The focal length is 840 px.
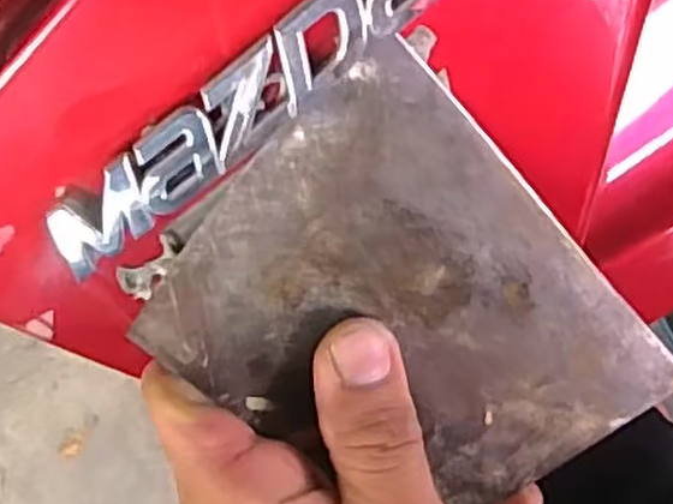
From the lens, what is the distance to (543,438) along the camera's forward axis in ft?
0.801

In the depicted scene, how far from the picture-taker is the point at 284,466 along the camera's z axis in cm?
21.9

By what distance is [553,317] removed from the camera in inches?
9.23

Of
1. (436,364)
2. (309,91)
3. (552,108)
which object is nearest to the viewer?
(309,91)

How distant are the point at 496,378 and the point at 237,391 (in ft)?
0.242

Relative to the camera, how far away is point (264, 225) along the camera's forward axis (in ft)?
0.690

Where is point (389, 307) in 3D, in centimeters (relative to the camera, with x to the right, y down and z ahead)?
(1.5, 1.5, 22.5)

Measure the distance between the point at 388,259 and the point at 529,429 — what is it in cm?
7.0

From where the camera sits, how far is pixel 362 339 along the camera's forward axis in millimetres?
218

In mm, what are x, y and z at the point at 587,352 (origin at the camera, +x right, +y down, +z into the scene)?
(73, 29, 238)

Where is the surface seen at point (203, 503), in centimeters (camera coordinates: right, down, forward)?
(-3.4, 6.4, 21.2)

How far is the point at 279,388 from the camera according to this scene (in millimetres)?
226

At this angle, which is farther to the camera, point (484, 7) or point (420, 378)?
point (420, 378)

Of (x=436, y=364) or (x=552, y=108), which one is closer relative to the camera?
(x=552, y=108)

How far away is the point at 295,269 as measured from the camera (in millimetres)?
217

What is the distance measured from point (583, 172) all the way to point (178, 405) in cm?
12.5

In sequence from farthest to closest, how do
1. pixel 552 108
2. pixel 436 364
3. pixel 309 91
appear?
1. pixel 436 364
2. pixel 552 108
3. pixel 309 91

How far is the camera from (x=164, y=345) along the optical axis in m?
0.214

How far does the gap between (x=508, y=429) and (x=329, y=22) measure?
0.422 feet

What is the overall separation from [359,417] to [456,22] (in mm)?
99

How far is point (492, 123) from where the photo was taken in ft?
0.678

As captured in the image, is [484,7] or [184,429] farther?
[184,429]
